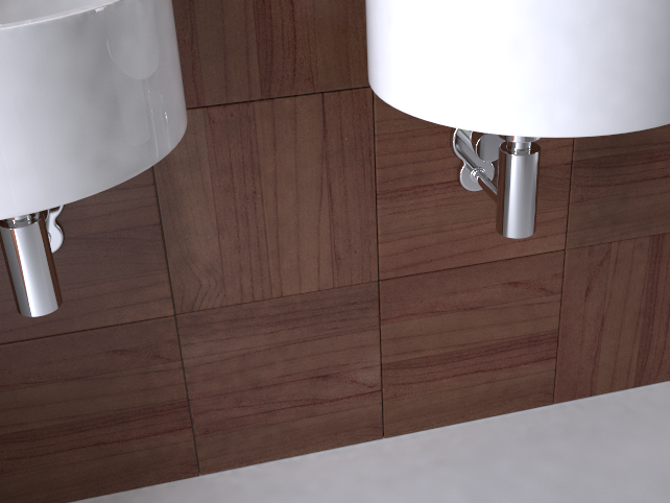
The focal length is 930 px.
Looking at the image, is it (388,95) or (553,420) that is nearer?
(388,95)

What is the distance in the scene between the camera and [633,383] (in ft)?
5.50

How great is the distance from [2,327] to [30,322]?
1.5 inches

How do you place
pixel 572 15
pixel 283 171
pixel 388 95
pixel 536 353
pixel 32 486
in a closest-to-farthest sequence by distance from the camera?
pixel 572 15, pixel 388 95, pixel 283 171, pixel 32 486, pixel 536 353

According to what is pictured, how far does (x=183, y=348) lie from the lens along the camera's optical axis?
4.65 ft

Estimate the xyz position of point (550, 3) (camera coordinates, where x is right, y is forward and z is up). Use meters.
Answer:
(0.20, 0.87, 0.23)

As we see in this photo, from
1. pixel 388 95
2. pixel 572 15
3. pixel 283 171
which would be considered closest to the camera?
pixel 572 15

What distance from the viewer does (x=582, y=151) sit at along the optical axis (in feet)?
4.66

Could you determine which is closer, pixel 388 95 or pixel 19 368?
pixel 388 95

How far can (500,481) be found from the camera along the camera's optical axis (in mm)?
1495

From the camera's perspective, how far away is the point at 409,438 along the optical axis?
1.60 metres

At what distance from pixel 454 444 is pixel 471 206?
429 mm

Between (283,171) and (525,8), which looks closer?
(525,8)

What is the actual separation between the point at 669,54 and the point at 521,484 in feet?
2.67

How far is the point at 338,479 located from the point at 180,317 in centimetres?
38

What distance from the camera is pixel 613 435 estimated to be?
5.17 ft

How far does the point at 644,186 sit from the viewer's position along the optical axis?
4.85 feet

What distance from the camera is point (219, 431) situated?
1509 mm

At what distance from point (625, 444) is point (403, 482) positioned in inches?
15.2

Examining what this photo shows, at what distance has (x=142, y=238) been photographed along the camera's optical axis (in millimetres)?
1316

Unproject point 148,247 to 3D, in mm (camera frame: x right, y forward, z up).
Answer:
(-265, 1326, 5)

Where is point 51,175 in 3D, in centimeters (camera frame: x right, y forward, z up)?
(-25, 83, 7)

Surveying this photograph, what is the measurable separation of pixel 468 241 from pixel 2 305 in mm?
696
